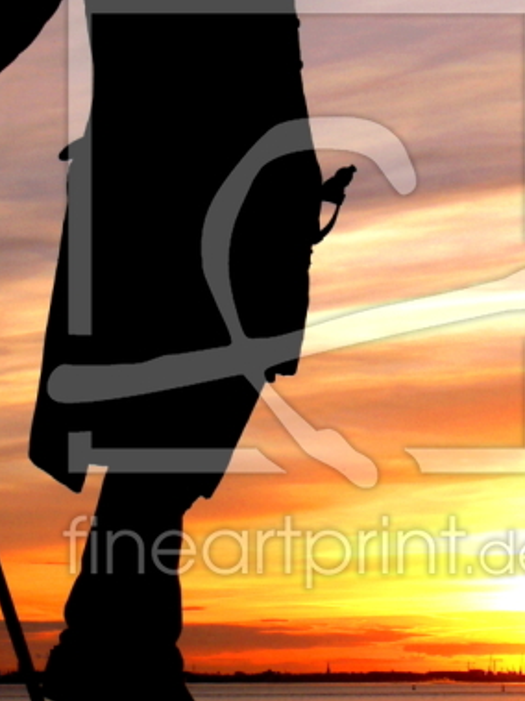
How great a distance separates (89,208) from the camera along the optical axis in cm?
470

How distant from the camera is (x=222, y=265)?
467 cm

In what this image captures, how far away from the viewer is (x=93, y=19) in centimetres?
476

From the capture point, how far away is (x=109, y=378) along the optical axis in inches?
181

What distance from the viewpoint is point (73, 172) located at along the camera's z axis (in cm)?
477

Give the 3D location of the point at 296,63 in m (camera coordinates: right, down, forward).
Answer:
(0.10, -0.84, 4.85)

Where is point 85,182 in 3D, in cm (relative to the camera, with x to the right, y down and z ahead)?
(-50, -48, 472)

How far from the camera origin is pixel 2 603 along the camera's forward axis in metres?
4.64

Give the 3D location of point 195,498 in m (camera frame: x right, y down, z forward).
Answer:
(-0.19, 0.41, 4.63)

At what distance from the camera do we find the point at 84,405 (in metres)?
4.62

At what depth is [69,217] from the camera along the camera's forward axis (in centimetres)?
474

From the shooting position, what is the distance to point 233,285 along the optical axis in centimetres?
470
